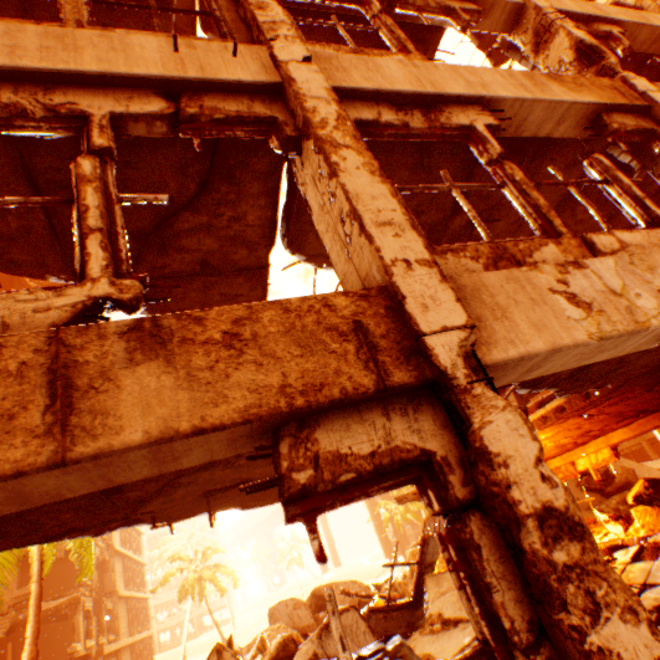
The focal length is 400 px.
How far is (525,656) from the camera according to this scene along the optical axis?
159cm

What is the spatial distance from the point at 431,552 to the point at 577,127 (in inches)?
288

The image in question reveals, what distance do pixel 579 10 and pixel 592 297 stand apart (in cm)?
759

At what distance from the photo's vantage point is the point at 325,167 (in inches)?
122

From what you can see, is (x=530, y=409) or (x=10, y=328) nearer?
(x=10, y=328)

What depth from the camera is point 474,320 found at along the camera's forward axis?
2.50m

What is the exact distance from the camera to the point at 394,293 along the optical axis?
2.42 metres

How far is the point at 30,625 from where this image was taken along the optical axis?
12.5m

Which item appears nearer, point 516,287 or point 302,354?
point 302,354

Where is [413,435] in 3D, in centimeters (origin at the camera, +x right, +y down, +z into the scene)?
(44, 56, 206)

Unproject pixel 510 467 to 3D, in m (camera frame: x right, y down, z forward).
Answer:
(0.87, 0.67, 1.88)

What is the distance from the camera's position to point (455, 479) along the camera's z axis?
1970 mm

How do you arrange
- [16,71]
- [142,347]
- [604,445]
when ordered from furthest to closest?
[604,445]
[16,71]
[142,347]

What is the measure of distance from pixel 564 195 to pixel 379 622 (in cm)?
801

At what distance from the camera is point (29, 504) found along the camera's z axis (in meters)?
1.74

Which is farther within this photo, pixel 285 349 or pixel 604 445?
pixel 604 445

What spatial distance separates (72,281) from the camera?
197 inches

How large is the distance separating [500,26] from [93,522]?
923 cm

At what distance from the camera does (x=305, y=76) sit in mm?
3668

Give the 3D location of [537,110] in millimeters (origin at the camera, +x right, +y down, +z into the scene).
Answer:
(2426, -2549, 4862)

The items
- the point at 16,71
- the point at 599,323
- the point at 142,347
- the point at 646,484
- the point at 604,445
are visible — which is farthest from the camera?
the point at 604,445

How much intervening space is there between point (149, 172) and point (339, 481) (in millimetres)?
3820

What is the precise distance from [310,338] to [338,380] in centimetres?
29
